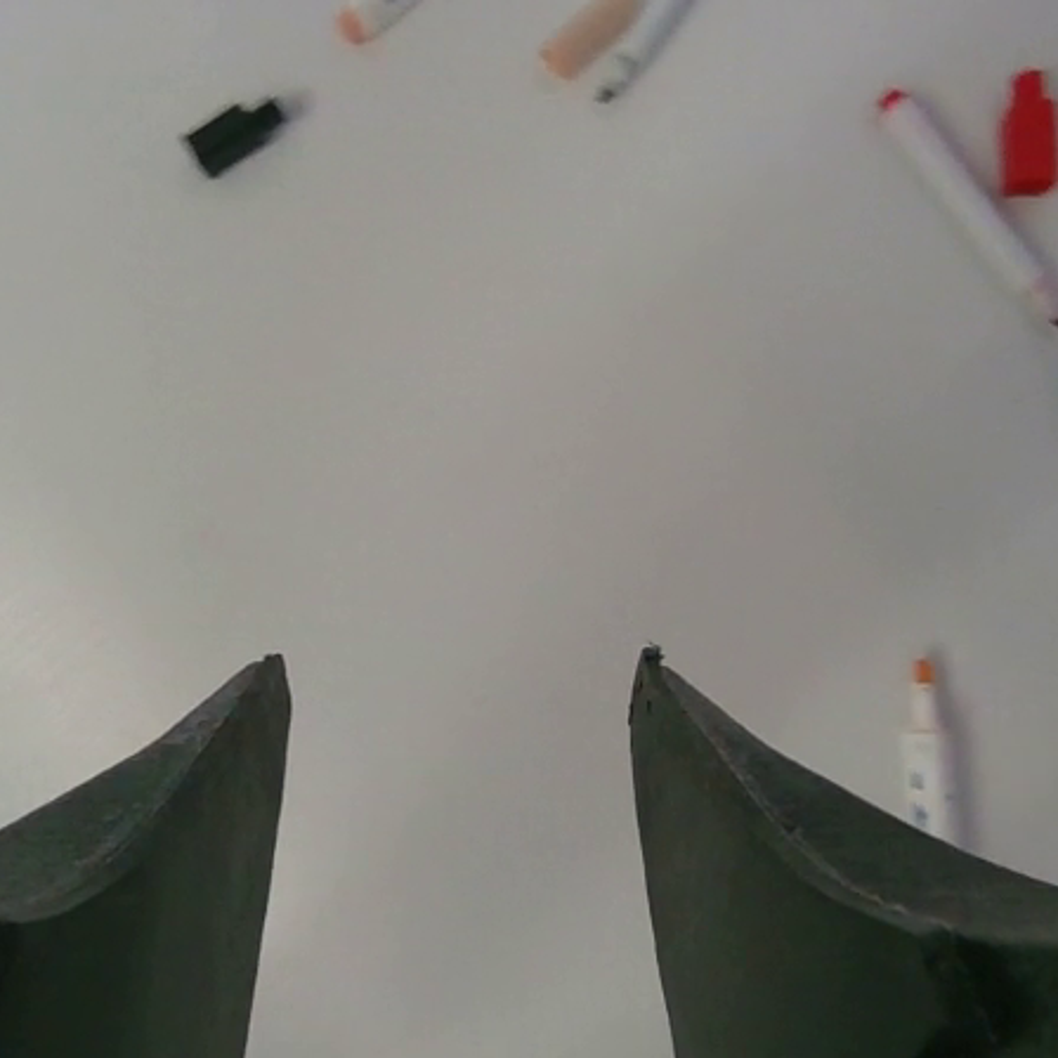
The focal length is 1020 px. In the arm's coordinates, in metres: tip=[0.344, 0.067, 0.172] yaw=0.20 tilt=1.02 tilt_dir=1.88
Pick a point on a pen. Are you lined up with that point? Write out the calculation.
Pen: pixel (1016, 260)
Going straight down, the gripper lands at: (558, 687)
Gap right in the image ≈ 0.132 m
Gap up in the image ≈ 0.120 m
Image right, in the arm's axes = (cos(yaw), sin(yaw)) = (cos(0.20), sin(0.20)) = (0.980, 0.199)
Image up, in the arm's axes = (-sin(yaw), cos(yaw)) = (-0.199, 0.980)
Move = gap right × image right + gap up × image up = 0.132 × (0.980, 0.199) + 0.120 × (-0.199, 0.980) = (0.105, 0.144) m
Target = tip + move = (0.344, 0.067) + (0.105, 0.144) = (0.449, 0.211) m
Length of the move = √(0.105² + 0.144²) = 0.178 m
Lined up (within 0.02 m)? 0.178 ≥ 0.02, so no
